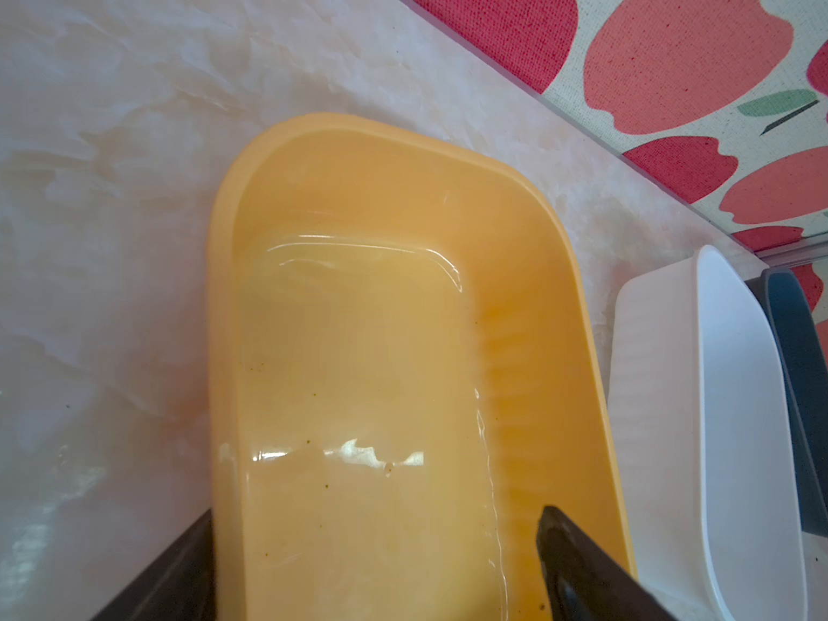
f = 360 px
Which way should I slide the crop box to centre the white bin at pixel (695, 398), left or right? right
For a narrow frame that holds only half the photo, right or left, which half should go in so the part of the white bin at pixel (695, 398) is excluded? left
